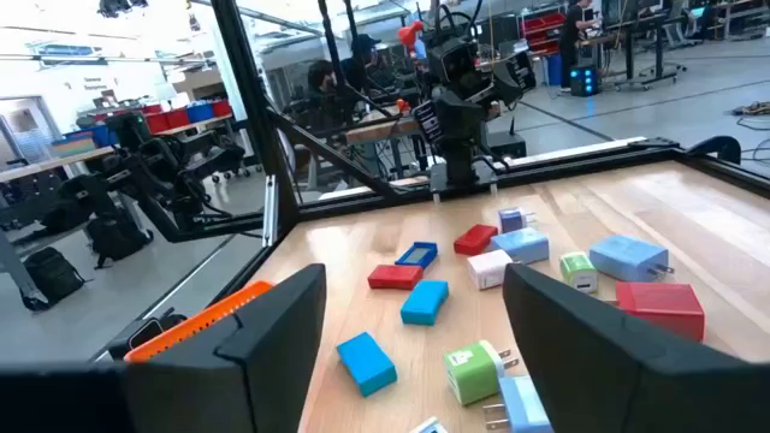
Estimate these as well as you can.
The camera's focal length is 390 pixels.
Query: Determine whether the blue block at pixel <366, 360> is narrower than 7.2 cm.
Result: Yep
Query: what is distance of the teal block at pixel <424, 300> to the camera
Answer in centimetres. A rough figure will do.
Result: Close to 42 cm.
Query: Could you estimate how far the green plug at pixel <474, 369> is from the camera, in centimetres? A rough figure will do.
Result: Somewhere near 29 cm.
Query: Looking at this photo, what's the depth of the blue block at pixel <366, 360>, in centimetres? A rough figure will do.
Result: 35 cm or so.
